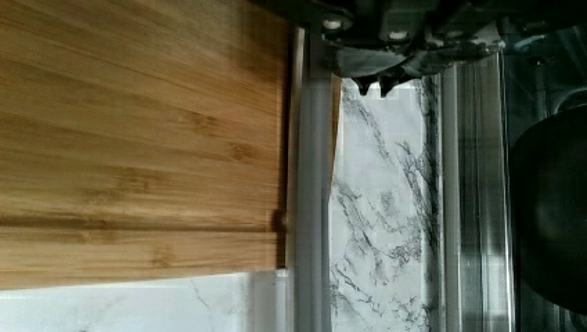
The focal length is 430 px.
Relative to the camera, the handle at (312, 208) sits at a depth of 17 cm.
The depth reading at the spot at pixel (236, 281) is 17 cm.
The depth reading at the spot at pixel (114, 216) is 12 cm.
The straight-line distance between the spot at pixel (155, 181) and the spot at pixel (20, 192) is 4 cm.
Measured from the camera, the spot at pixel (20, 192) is 10 cm away.
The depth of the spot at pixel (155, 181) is 13 cm.
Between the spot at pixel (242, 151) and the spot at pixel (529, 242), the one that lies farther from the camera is the spot at pixel (529, 242).
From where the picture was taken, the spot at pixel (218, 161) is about 15 cm away.
